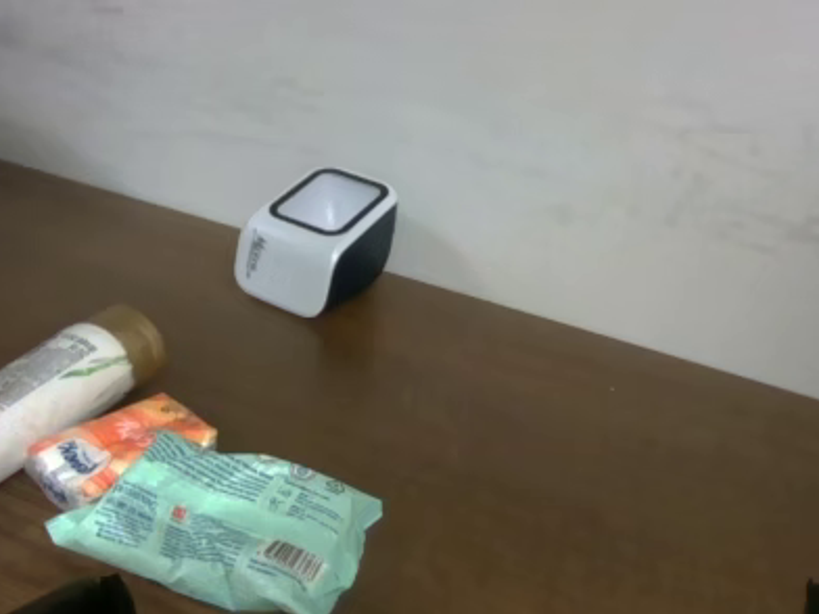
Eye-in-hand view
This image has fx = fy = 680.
Judging from the image, the pale green packet is about 11 cm long.
The camera sees the pale green packet at a depth of 29 cm.
The estimated width of the pale green packet is 6 cm.
